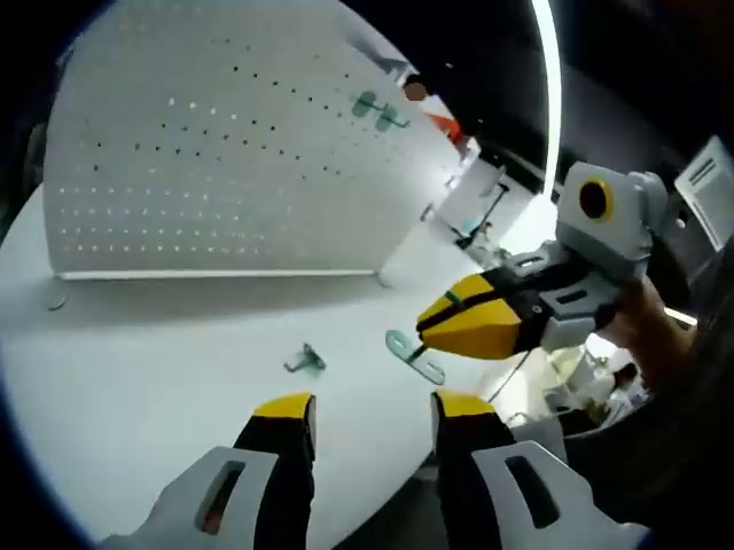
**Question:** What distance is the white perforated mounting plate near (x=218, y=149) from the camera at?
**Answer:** around 0.206 m

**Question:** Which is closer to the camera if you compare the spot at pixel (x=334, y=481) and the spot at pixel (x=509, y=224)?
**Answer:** the spot at pixel (x=334, y=481)

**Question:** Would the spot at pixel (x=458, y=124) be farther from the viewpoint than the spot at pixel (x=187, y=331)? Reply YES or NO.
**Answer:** YES

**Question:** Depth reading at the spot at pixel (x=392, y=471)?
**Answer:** around 0.231 m

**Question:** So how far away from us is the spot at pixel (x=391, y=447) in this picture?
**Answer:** around 0.262 m

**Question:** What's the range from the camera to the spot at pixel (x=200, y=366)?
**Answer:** around 0.210 m

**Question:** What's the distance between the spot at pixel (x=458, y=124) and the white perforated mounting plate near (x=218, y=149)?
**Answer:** around 4.969 m

